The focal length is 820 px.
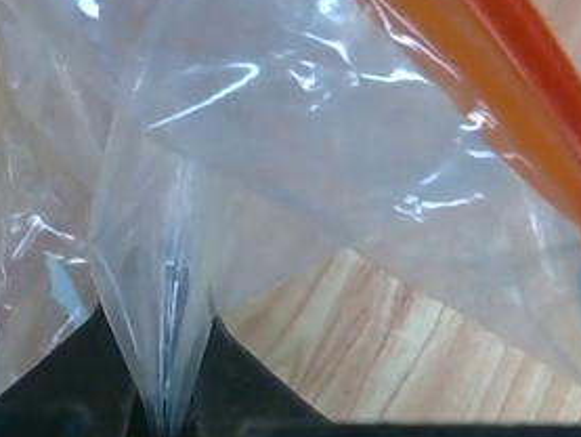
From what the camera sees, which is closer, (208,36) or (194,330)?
(194,330)

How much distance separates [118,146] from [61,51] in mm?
23

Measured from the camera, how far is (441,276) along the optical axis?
172 mm

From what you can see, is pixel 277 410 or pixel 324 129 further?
pixel 324 129

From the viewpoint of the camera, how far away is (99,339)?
0.102 meters

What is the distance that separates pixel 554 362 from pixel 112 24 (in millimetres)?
111

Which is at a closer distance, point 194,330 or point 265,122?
point 194,330

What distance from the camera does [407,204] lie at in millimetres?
168

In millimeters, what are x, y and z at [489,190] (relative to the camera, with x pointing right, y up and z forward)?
(39, 6, 170)

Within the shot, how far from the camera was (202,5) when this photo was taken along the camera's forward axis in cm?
15.7

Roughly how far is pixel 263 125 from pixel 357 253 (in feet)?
0.108

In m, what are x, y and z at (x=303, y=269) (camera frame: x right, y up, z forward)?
(0.002, -0.010, 0.168)

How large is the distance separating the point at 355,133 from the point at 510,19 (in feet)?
0.303

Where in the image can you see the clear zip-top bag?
(198,68)

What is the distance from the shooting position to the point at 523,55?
0.235 feet

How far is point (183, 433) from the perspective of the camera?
0.077 m

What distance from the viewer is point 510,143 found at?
0.078 metres

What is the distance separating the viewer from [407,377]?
0.169 metres
